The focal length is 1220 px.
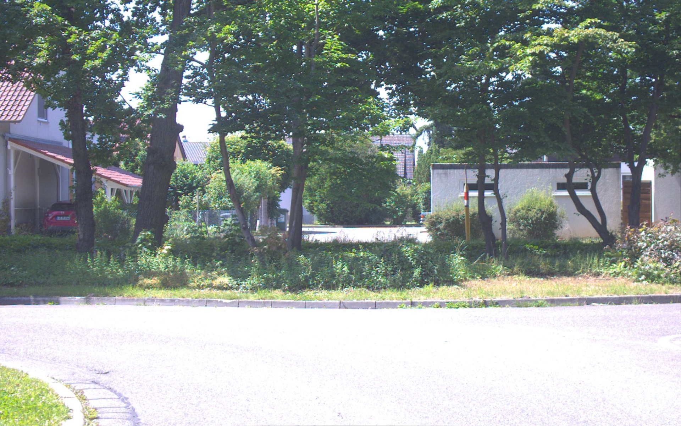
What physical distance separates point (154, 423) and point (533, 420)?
255 centimetres

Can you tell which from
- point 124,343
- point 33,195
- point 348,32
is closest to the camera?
point 124,343

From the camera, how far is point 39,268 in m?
21.8

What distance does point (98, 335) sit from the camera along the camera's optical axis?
1353 centimetres

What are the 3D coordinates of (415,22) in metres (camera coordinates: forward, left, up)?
(26.59, -1.70, 4.05)

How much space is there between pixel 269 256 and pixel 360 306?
12.1 feet

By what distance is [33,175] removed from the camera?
44.3 metres

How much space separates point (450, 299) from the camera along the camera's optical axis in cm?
1763

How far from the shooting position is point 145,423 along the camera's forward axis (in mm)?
8119

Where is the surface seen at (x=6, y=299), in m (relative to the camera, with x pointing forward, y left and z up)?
(19.19, 5.24, -1.42)

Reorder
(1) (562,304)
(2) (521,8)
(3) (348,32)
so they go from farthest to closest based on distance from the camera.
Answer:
1. (3) (348,32)
2. (2) (521,8)
3. (1) (562,304)

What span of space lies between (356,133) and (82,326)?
278 inches

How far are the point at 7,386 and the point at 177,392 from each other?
49.9 inches

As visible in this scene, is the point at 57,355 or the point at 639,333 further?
the point at 639,333

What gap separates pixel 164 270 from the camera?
20.3 m

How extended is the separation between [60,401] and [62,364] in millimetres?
2737

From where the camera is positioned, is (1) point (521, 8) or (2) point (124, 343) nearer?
(2) point (124, 343)

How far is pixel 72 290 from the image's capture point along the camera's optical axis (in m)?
19.4

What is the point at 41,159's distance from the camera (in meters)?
45.2

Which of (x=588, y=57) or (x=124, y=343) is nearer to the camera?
(x=124, y=343)

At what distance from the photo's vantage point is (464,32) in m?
25.2

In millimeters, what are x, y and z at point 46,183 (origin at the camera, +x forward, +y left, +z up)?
(45689, 10974, 952)

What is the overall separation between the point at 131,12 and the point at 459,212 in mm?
12324
